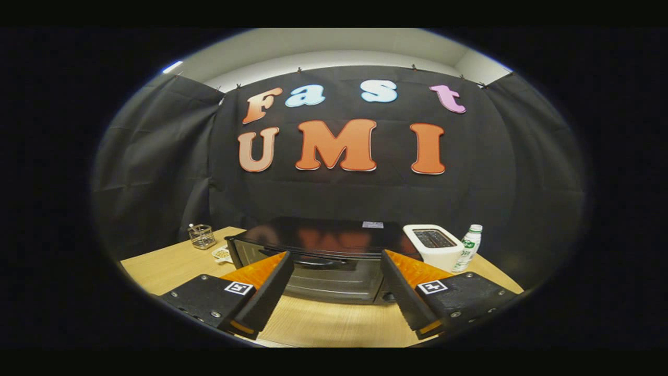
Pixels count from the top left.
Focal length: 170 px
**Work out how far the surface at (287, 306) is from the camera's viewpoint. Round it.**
0.25 m.

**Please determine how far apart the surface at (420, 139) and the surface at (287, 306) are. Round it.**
0.89 m.

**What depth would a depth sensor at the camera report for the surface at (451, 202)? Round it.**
0.71 m.

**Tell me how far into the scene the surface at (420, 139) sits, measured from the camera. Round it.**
0.72 m.

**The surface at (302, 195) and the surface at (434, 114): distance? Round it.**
0.86 m.

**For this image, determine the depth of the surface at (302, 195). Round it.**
0.84 m.

